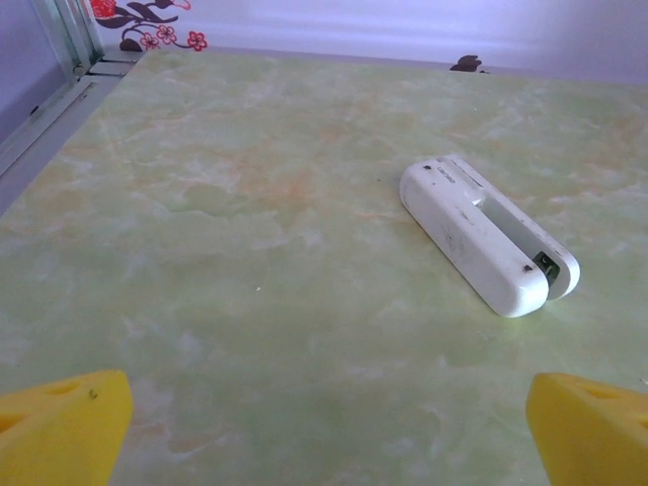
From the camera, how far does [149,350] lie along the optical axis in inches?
7.00

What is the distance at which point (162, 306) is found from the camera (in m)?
0.19

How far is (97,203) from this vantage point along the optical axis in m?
0.24

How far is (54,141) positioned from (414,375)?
0.30m

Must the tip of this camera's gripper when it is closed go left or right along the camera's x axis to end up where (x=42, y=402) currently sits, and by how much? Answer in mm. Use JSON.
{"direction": "left", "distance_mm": 54}

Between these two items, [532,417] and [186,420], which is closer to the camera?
[532,417]

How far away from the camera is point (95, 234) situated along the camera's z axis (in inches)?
8.81

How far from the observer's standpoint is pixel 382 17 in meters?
0.39

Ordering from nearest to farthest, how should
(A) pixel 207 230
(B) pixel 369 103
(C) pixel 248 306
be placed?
(C) pixel 248 306
(A) pixel 207 230
(B) pixel 369 103

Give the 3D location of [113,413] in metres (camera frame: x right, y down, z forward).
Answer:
(-0.047, 0.038, 0.088)

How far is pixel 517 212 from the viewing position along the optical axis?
20.9 cm

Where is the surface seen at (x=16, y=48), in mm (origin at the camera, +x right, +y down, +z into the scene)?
(-274, -174, 352)

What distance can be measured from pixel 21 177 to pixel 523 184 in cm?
34.0

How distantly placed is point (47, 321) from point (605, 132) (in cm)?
41.0

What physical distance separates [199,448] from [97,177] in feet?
0.62

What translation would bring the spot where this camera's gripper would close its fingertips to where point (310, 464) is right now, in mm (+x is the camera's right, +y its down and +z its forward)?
(-6, 55, 55)

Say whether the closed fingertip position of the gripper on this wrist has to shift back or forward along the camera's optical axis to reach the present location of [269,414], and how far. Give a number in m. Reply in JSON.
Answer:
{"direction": "forward", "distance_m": 0.067}

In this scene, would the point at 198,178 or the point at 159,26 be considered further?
the point at 159,26

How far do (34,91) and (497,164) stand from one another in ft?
1.37

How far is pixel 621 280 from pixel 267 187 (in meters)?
0.21

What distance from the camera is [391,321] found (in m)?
0.19

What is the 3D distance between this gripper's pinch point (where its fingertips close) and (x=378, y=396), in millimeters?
85

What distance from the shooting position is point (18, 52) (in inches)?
13.99

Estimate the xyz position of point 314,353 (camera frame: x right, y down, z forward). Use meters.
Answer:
(-0.004, 0.051, 0.181)

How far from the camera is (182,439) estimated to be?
6.05 inches

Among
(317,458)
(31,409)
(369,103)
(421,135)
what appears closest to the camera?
(31,409)

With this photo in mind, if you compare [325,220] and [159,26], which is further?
[159,26]
